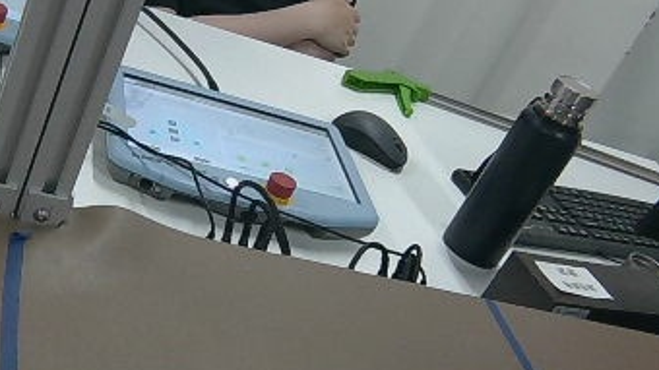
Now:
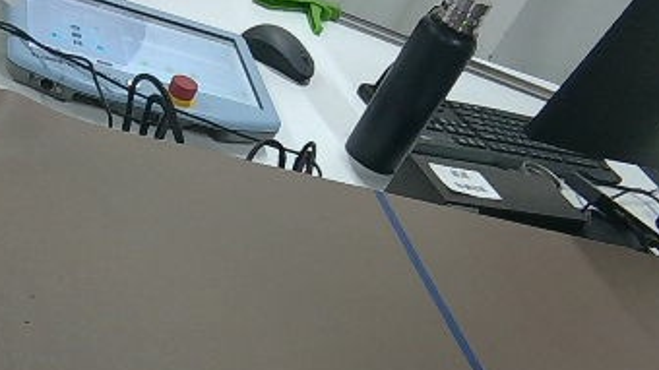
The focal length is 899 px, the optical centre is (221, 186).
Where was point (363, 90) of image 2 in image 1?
[457, 175]
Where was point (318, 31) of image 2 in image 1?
[408, 114]
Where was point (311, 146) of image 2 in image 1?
[415, 248]
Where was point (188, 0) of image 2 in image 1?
[279, 87]
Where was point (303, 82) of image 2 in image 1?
[396, 169]
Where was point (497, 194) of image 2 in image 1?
[607, 293]
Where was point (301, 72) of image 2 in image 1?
[394, 159]
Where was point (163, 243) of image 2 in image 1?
[277, 369]
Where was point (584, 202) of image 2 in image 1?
out of view
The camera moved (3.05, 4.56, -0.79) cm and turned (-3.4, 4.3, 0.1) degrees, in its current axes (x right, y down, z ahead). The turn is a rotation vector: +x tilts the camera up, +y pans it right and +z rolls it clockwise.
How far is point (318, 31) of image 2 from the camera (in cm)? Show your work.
Same point in image 1: (408, 114)
Lens distortion: small
Corrected for the turn = (408, 114) rotated by (3.4, -4.3, -0.1) degrees = (339, 61)
Parallax in y = 61 - 31 = 30 px
Pixels from centre = 61 - 186 = -125 px
Depth = (focal length · move down - pixels from centre · move ahead) / parallax = (899 · 4.56 - (-125) · (-0.79)) / 30 = (4099.44 - 98.75) / 30 = 4000.69 / 30 = 133.4 cm
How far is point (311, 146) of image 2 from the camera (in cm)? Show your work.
Same point in image 1: (415, 248)
Lens distortion: small
Corrected for the turn = (415, 248) rotated by (3.4, -4.3, -0.1) degrees = (345, 194)
Parallax in y = 194 - 146 = 48 px
Pixels from centre = 194 - 186 = 8 px
Depth = (focal length · move down - pixels from centre · move ahead) / parallax = (899 · 4.56 - 8 · (-0.79)) / 48 = (4099.44 - (-6.32)) / 48 = 4105.76 / 48 = 85.5 cm
